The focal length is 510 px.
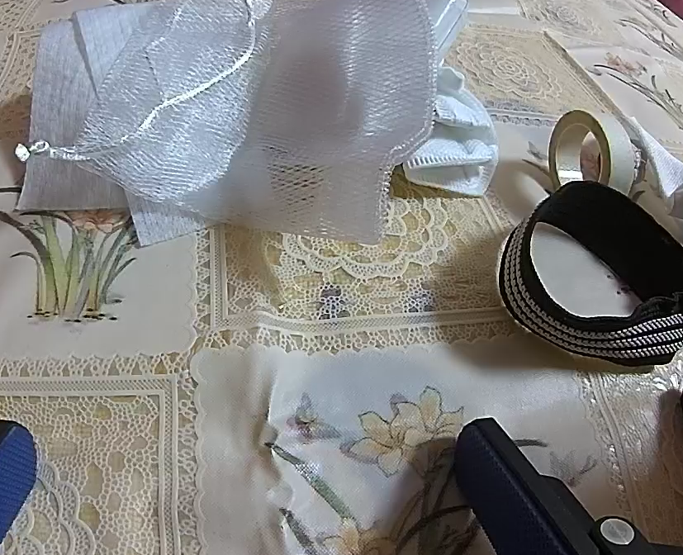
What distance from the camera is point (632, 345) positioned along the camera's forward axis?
125 mm

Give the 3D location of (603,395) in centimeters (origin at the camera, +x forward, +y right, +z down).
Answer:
(13.0, 7.6, 3.3)

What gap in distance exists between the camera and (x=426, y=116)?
12.5 cm

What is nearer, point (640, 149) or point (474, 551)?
point (474, 551)

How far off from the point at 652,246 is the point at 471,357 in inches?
3.15

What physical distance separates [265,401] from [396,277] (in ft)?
0.173

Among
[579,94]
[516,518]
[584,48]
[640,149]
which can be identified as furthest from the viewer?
[584,48]

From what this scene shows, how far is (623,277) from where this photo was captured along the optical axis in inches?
6.26

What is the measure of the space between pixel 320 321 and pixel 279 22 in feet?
0.336

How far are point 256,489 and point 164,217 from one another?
85 millimetres

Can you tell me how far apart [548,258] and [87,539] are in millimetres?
153

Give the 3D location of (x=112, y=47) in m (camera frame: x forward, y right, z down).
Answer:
(0.147, -0.074, -0.079)

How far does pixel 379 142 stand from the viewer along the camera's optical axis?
0.124m

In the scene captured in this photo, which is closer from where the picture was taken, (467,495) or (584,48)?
(467,495)

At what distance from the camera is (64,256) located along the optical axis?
0.133 meters

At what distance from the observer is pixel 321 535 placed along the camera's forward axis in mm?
99

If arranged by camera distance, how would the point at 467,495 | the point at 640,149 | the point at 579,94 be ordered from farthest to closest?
the point at 579,94 → the point at 640,149 → the point at 467,495

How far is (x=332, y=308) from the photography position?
0.136m

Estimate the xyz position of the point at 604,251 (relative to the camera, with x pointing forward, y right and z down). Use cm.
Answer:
(16.2, 9.3, -0.9)

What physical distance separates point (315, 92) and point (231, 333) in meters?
0.075

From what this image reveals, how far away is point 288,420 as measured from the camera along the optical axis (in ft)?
0.374

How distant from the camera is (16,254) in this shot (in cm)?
13.0

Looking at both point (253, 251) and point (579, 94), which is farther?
point (579, 94)
